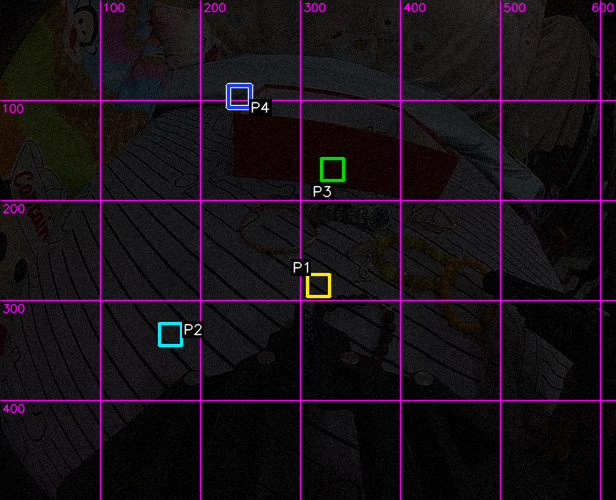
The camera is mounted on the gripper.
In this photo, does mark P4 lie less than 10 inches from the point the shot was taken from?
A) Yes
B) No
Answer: B)
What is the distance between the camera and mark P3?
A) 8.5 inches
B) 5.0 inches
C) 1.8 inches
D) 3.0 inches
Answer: A)
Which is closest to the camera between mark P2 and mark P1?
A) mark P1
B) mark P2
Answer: B)
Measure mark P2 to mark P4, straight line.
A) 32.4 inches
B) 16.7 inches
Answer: B)
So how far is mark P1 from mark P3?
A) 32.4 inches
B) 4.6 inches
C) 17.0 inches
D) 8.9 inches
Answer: B)
